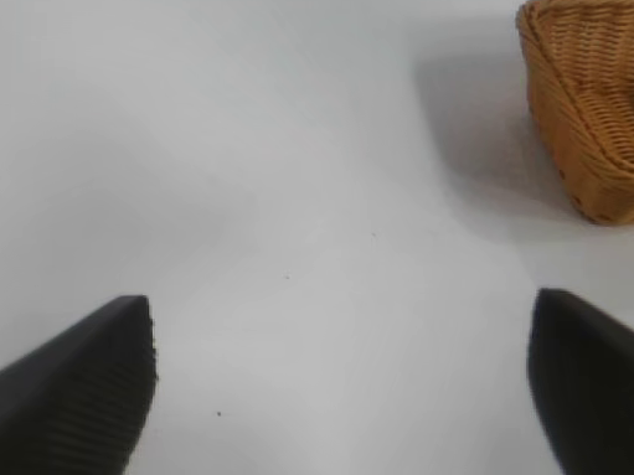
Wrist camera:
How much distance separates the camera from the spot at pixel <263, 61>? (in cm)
About 55.5 cm.

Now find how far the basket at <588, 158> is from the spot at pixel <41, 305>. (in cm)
Estimated: 35.2 cm.

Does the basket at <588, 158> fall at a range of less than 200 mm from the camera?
no

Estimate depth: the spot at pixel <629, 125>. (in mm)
Roughly 498 mm.

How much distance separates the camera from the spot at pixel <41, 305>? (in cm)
About 41.0 cm.

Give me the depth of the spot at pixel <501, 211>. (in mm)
461 mm or so.

